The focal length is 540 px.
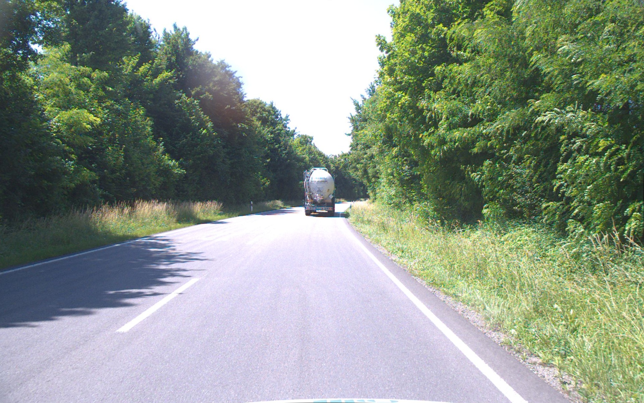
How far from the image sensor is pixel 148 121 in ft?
128

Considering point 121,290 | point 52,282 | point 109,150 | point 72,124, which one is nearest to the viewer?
point 121,290

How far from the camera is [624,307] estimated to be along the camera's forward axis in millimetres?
6444

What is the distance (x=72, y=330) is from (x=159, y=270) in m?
5.18

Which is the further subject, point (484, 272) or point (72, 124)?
point (72, 124)

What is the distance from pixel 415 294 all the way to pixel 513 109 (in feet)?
22.4

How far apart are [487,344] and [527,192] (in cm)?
997

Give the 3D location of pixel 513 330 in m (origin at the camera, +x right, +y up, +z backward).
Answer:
(2.37, -1.61, -6.89)

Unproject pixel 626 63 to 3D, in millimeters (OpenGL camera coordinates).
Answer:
(5161, 2208, -9342)

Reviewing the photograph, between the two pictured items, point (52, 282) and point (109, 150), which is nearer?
point (52, 282)

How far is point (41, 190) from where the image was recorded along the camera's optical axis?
20540 mm

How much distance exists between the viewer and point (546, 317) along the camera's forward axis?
7381 millimetres

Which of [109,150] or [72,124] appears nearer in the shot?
[72,124]

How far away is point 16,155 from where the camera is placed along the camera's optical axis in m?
20.1

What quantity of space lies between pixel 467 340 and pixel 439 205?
1936cm

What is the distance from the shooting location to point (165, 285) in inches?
370

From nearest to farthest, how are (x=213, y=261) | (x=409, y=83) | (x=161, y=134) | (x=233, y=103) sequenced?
(x=213, y=261)
(x=409, y=83)
(x=161, y=134)
(x=233, y=103)

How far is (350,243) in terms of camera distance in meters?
18.7

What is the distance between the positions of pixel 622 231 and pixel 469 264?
3.35m

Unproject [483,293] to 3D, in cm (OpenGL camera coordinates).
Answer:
(260, -150, -900)

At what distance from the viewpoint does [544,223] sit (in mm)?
13555

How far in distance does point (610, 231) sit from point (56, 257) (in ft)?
41.1

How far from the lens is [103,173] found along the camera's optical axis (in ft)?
88.4
